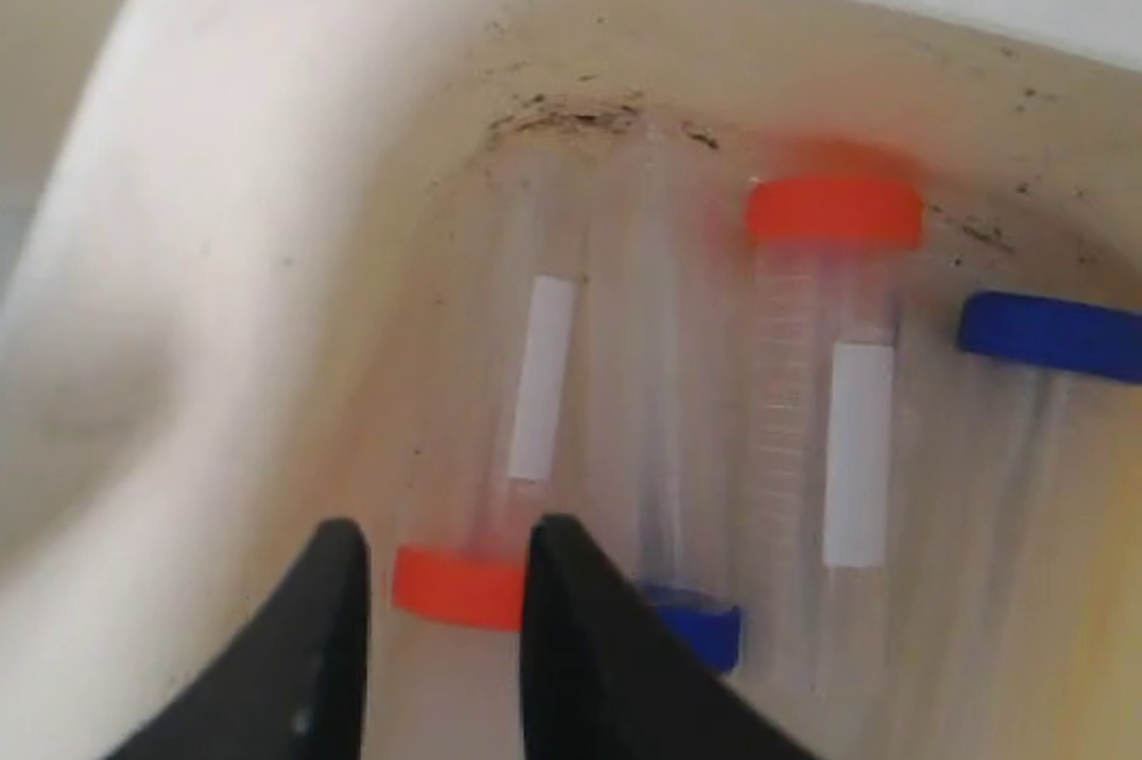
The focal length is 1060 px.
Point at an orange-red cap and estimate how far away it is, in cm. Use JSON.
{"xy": [801, 209], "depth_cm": 22.5}
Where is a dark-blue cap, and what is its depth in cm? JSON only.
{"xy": [1016, 327], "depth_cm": 20.8}
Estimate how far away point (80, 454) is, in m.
0.143
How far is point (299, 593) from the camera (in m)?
0.096
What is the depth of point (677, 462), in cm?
23.7
